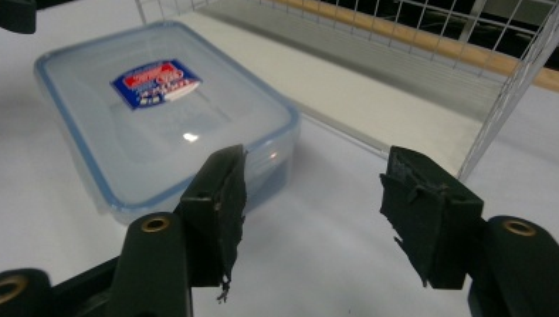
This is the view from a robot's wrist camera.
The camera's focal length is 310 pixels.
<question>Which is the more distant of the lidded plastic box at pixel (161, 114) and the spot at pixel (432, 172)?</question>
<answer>lidded plastic box at pixel (161, 114)</answer>
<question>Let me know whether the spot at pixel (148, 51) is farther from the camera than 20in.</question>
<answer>No.</answer>
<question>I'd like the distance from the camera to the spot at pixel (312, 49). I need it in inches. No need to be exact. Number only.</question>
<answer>14</answer>
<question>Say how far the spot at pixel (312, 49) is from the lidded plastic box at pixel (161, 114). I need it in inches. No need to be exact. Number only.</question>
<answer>9</answer>
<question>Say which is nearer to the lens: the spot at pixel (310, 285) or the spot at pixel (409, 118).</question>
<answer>spot at pixel (310, 285)</answer>
